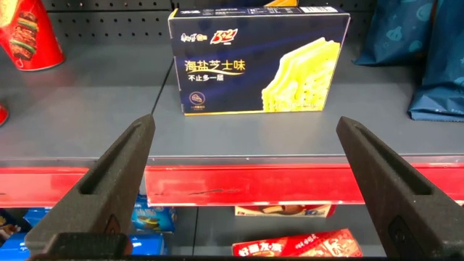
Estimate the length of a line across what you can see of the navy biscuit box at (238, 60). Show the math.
True size ~ 16.6 cm
Endpoints: (174, 62), (337, 57)
Size in the image = sqrt((337 - 174)**2 + (62 - 57)**2) = 163 px
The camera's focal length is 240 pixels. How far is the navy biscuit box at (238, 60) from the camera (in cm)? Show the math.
Distance = focal length * true size / size in the image = 240 * 16.6 / 163 = 24.4 cm
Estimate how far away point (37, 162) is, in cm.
22.4
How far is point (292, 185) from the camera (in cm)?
22.7
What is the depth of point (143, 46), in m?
0.438
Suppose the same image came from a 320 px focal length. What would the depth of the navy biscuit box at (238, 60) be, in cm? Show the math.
Distance = focal length * true size / size in the image = 320 * 16.6 / 163 = 32.6 cm
